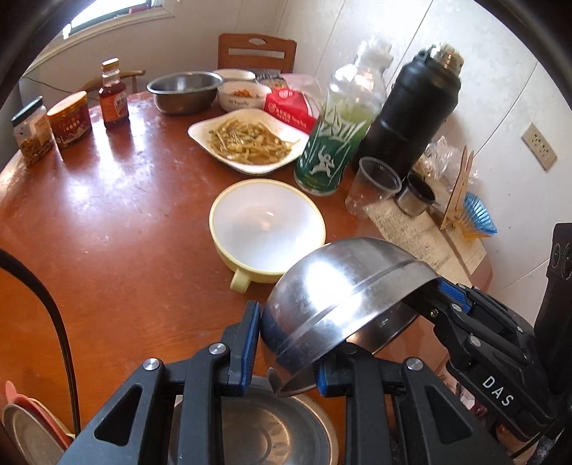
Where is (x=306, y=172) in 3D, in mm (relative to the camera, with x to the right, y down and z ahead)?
(27, -82, 292)

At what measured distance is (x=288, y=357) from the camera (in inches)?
2.97

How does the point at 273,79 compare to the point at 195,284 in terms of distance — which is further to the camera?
the point at 273,79

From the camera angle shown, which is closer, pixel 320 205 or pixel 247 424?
pixel 247 424

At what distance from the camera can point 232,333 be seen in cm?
8.6

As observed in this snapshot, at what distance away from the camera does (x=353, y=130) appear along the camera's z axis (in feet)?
0.746

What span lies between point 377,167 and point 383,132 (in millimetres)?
68

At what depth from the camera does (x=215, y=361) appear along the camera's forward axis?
68mm

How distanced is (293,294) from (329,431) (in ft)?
0.438

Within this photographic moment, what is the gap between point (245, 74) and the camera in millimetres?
453

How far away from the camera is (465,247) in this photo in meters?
0.372

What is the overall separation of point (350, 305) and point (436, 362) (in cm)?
27.6

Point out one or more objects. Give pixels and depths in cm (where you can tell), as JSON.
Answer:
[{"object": "plastic cup", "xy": [372, 187], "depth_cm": 25.9}, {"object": "black thermos", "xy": [411, 106], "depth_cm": 24.4}, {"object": "handle", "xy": [240, 281], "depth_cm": 17.9}, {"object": "small white bowl", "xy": [243, 94]}, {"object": "green bottle", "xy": [332, 142], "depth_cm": 24.7}, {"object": "large steel bowl", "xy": [184, 90]}]

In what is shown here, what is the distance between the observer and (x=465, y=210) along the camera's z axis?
379 millimetres

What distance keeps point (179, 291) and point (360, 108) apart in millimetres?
270

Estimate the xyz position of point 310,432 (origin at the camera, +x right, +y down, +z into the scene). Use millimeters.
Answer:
(21, 164, 125)

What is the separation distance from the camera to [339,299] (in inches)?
3.03

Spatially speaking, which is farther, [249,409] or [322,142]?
[322,142]
